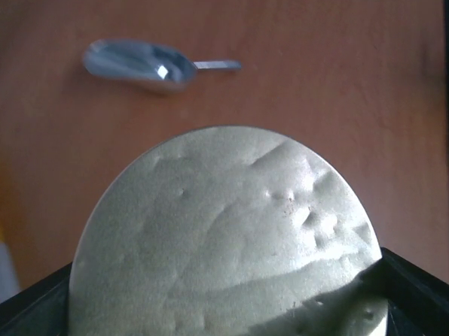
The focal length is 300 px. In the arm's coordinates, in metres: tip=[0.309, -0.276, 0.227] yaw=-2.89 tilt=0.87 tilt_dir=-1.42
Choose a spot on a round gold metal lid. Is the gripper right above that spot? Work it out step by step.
Round gold metal lid: at (228, 234)
Where the gripper would land: (240, 266)
Error right in the image ~ -0.006 m
Error up in the image ~ 0.007 m
Image right, in the arm's axes = (cos(yaw), sin(yaw)) = (cos(-2.89), sin(-2.89)) = (-0.969, -0.249)
Image up, in the arm's axes = (-sin(yaw), cos(yaw)) = (0.249, -0.969)
Move = error right * image right + error up * image up = -0.006 * (-0.969, -0.249) + 0.007 * (0.249, -0.969) = (0.008, -0.005) m
Goal = tip + move = (0.309, -0.276) + (0.008, -0.005) = (0.317, -0.281) m
Length of the move = sqrt(0.008**2 + (-0.005)**2) = 0.009 m
Lined up (within 0.02 m)? 0.009 < 0.02, so yes
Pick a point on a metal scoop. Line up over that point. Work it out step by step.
Metal scoop: at (158, 68)
Where the gripper would land: (240, 266)
Error right in the image ~ -0.074 m
Error up in the image ~ 0.230 m
Image right, in the arm's axes = (cos(yaw), sin(yaw)) = (cos(-2.89), sin(-2.89)) = (-0.969, -0.249)
Image up, in the arm's axes = (-sin(yaw), cos(yaw)) = (0.249, -0.969)
Move = error right * image right + error up * image up = -0.074 * (-0.969, -0.249) + 0.230 * (0.249, -0.969) = (0.129, -0.204) m
Goal = tip + move = (0.309, -0.276) + (0.129, -0.204) = (0.438, -0.480) m
Length of the move = sqrt(0.129**2 + (-0.204)**2) = 0.241 m
Already lined up (within 0.02 m)? 0.241 >= 0.02, so no
